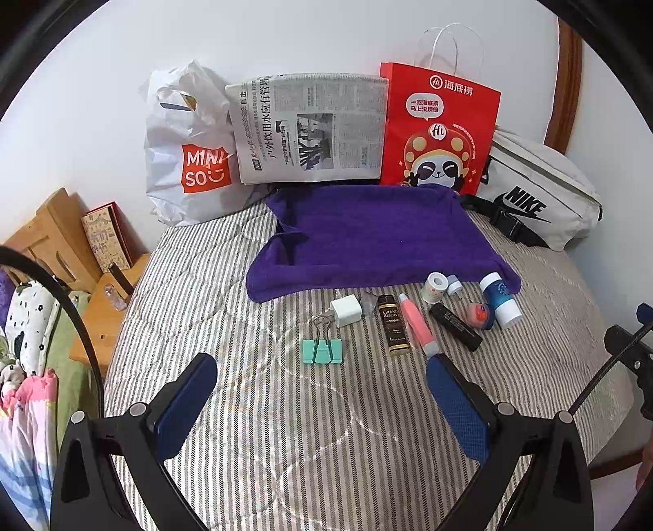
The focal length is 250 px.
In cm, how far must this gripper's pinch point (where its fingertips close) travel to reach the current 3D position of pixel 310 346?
13.8

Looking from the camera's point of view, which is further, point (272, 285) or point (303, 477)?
point (272, 285)

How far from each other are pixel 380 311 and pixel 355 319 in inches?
1.29

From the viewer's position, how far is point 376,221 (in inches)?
16.30

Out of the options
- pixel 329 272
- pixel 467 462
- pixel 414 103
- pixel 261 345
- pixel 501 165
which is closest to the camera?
pixel 467 462

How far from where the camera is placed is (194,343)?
27.3cm

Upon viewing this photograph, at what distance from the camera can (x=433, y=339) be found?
0.261 metres

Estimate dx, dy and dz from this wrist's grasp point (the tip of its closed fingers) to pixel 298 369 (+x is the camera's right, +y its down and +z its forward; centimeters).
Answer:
(-2.6, 5.7, 12.5)

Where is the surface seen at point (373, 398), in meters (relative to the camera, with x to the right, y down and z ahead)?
(0.052, 0.117, 0.231)

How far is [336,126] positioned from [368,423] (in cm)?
43.4

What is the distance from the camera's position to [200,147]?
1.047 feet

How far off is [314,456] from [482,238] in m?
0.387

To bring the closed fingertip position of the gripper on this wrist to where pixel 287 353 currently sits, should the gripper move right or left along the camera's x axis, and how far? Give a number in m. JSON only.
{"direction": "left", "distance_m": 0.038}

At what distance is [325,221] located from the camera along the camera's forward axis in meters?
0.411

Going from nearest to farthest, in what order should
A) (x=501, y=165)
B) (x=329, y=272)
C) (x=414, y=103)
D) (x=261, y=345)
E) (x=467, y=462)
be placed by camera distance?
(x=467, y=462) < (x=261, y=345) < (x=329, y=272) < (x=414, y=103) < (x=501, y=165)

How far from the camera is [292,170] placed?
38.3 centimetres

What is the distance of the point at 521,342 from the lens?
0.844ft

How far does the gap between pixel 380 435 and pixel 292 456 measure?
0.086m

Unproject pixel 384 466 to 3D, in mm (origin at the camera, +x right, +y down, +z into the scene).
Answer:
(58, 171, 183)

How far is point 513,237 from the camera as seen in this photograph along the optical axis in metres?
0.392

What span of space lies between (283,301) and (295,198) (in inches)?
8.11

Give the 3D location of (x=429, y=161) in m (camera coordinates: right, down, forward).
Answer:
(0.203, -0.231, 0.407)

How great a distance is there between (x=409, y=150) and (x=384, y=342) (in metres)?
0.349

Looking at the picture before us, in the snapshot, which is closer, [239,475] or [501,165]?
[239,475]

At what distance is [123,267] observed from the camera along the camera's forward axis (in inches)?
23.41

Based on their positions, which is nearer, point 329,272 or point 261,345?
point 261,345

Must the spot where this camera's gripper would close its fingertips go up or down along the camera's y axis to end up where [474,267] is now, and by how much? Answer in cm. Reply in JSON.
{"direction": "up", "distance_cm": 5.7}
